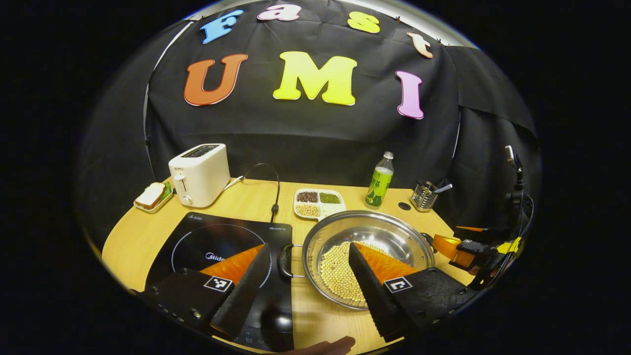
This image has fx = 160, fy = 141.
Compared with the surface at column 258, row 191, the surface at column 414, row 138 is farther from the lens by 11.0 cm.
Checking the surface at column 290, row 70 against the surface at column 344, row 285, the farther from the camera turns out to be the surface at column 290, row 70.
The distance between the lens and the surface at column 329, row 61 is 47.9 cm.
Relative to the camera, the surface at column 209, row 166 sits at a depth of 37.3 cm.
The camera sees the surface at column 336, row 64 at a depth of 48.9 cm.
